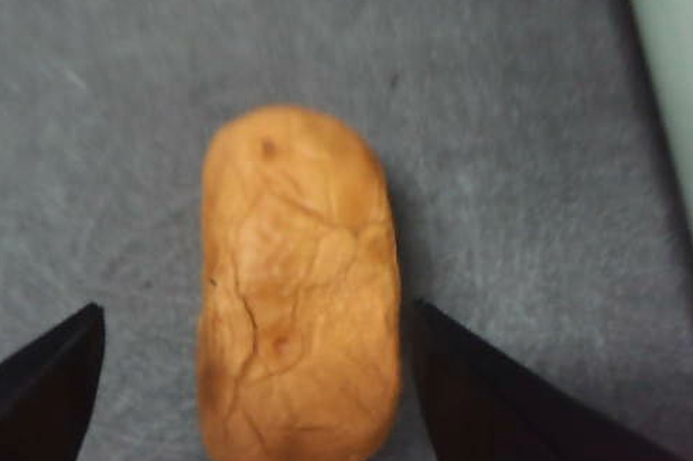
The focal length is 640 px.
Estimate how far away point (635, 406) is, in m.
0.18
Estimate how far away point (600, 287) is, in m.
0.19
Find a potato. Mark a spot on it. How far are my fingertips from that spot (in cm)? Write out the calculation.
Where the fingertips would meet: at (261, 323), depth ~ 12.3 cm
Potato: at (299, 383), depth ~ 13.9 cm
Ahead = object depth - fingertip depth = 13.9 - 12.3 = 1.6 cm
Right of the fingertips ~ 0.8 cm
Down from the fingertips ~ 1.7 cm
Distance = sqrt(ahead**2 + right**2 + down**2) = sqrt(1.6**2 + 0.8**2 + 1.7**2) = 2.5 cm
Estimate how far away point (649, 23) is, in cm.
17.3
